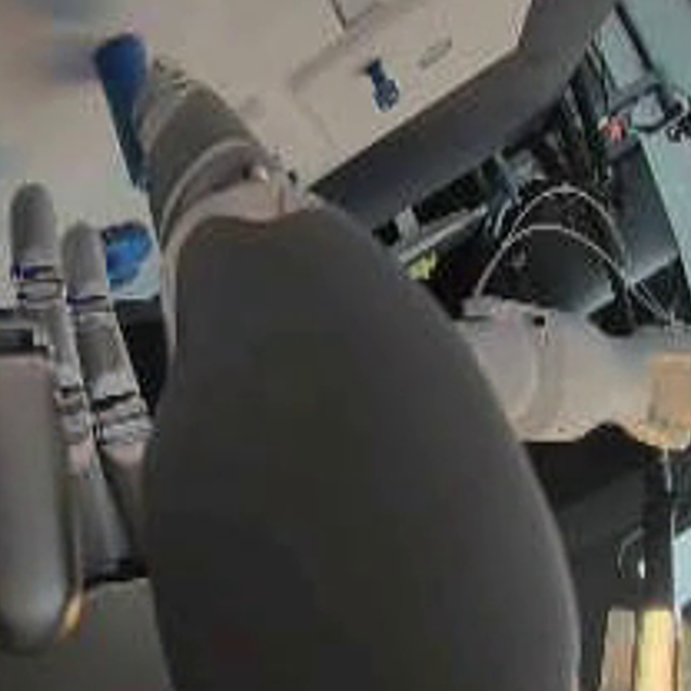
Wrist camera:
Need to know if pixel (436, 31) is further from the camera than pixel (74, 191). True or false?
true
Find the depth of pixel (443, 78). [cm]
30.7 cm
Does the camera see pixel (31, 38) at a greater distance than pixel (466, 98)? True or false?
false
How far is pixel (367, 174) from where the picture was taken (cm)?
42.8 cm
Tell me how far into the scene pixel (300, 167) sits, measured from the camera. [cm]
31.1 cm
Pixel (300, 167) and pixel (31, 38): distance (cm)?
22.5 cm
